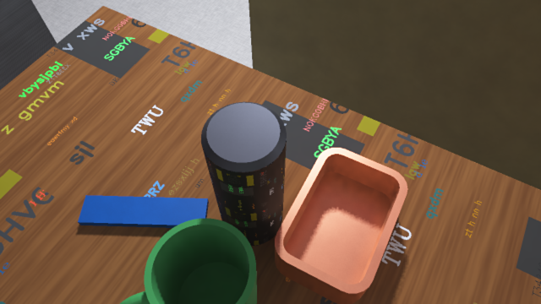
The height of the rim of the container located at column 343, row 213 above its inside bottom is 32 mm.
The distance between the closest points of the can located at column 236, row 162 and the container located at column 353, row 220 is 5 mm.
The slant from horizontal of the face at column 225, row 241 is 88 degrees.
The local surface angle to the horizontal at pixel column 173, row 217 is 0 degrees.
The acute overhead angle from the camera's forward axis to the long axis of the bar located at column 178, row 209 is 88 degrees.
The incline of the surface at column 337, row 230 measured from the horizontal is 0 degrees.
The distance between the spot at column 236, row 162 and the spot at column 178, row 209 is 144 mm.
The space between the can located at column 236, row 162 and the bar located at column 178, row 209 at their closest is 14 mm.
